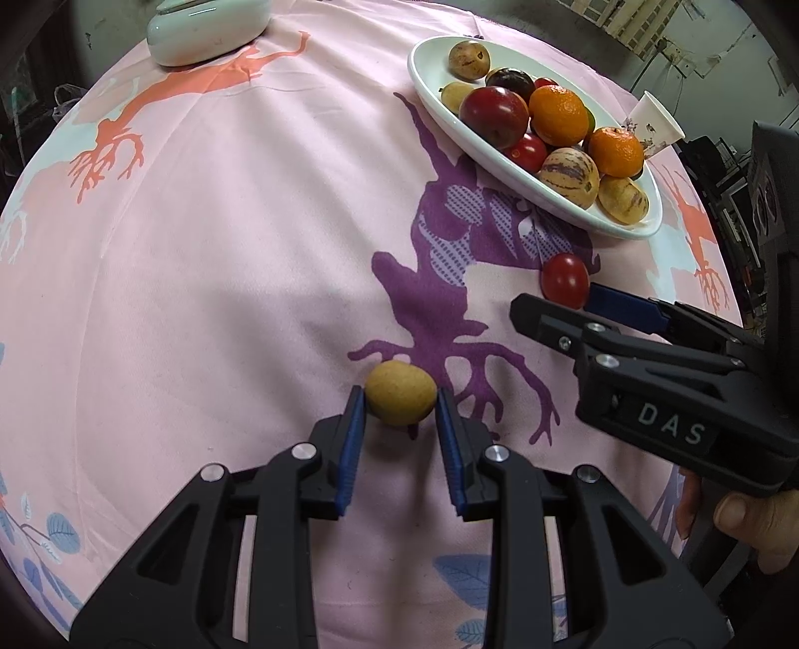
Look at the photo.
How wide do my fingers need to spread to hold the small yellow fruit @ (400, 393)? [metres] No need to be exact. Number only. 0.03
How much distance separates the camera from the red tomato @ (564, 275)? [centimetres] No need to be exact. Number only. 15
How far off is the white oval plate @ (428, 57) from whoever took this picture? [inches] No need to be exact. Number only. 7
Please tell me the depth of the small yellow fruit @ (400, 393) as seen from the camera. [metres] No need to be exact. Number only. 0.11
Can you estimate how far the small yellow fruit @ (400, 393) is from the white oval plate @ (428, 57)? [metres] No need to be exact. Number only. 0.26
